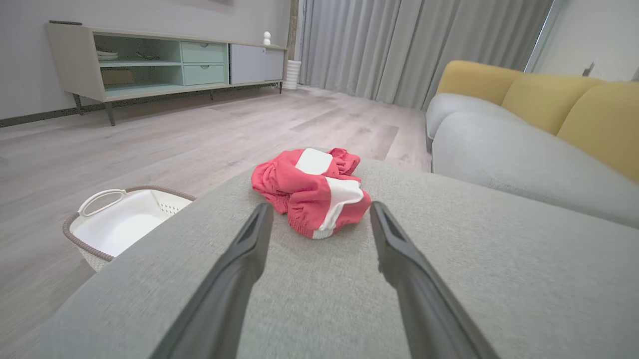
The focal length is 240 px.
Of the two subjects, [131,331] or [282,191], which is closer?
[131,331]

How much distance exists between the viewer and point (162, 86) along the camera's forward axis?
5.345 ft

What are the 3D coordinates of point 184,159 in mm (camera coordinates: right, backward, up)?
(-643, -1166, 151)

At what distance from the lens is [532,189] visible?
56.2cm

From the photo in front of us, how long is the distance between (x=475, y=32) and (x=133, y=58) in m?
3.504

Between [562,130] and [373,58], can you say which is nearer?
[562,130]

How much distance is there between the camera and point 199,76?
1801 millimetres

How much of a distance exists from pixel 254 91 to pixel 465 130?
8.008 ft

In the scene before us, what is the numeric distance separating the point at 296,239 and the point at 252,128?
1.573 m

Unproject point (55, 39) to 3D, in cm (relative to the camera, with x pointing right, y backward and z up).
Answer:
(-140.9, -120.8, 81.6)

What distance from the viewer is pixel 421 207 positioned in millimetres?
325

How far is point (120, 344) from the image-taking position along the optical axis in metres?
0.157

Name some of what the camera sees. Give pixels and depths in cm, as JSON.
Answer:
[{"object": "cushion", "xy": [350, 299], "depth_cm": 20.0}, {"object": "garment", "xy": [312, 190], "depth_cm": 24.3}, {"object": "low cabinet", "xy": [160, 63], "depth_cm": 149.8}]

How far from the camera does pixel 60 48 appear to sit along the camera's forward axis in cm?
122.0

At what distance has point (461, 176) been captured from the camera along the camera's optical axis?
736 mm

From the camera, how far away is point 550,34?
2366mm

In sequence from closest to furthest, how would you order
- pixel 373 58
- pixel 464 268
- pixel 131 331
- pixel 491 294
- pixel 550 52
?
pixel 131 331 < pixel 491 294 < pixel 464 268 < pixel 550 52 < pixel 373 58

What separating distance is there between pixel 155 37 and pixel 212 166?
94.3 cm
